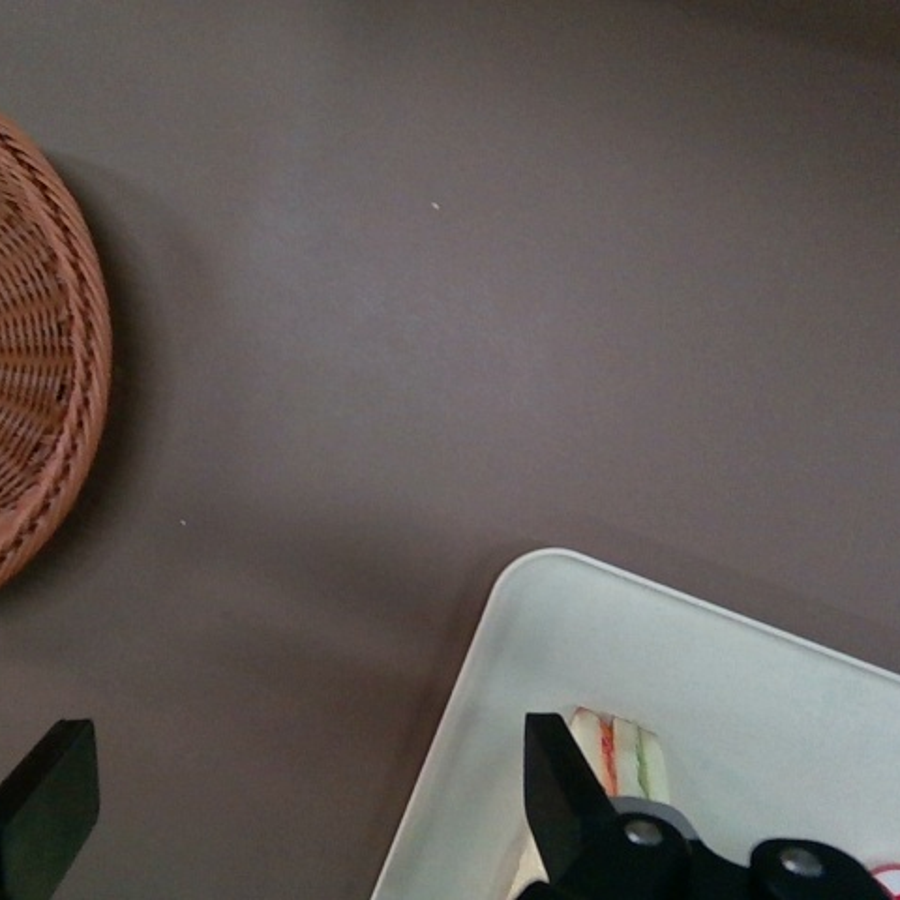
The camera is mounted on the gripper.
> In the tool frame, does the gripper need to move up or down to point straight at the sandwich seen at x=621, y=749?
down
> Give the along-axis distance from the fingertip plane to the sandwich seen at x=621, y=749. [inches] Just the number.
7.9
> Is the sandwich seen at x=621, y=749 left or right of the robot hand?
right
